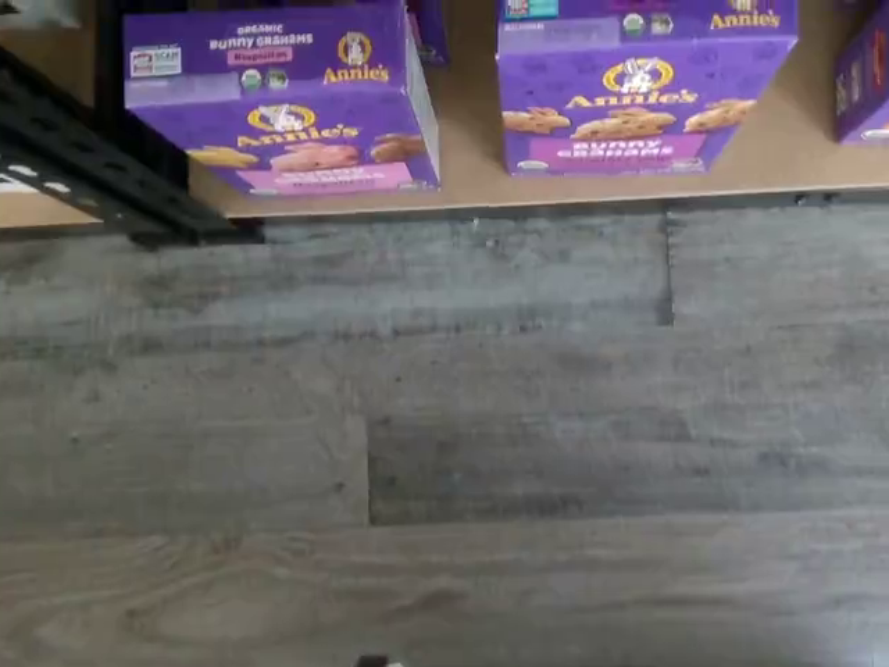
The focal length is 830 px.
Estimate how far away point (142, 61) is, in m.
0.406
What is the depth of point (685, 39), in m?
0.390
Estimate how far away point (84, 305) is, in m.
0.688
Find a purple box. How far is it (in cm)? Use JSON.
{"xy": [618, 86], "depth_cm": 43.0}
